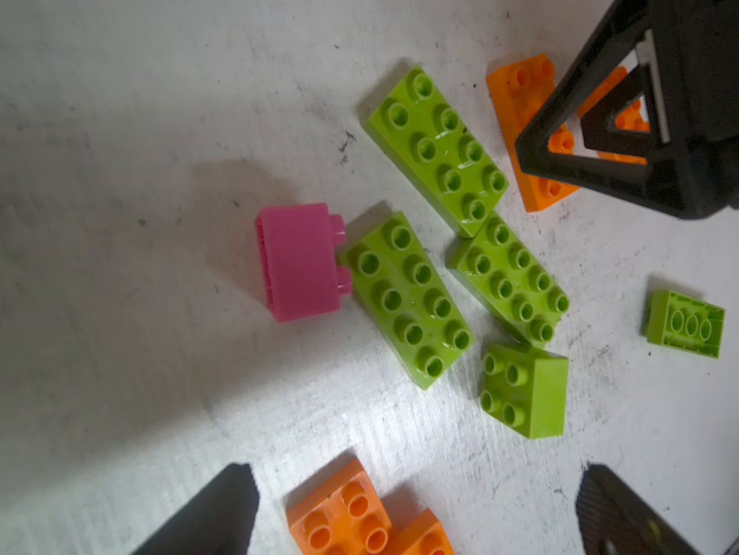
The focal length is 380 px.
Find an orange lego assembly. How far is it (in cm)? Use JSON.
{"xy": [338, 523], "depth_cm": 14.1}
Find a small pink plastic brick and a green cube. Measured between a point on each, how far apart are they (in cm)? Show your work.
Small pink plastic brick: at (301, 232), depth ≈ 11.1 cm
Green cube: at (417, 128), depth ≈ 15.0 cm
Gap across the image ≈ 5.4 cm
Depth gap = 15.0 − 11.1 = 3.9 cm
Total distance = √(gap across the image² + depth gap²) = √(5.4² + 3.9²) = 6.7 cm
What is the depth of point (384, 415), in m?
0.158
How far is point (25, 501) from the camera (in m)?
0.109
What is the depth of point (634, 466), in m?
0.232
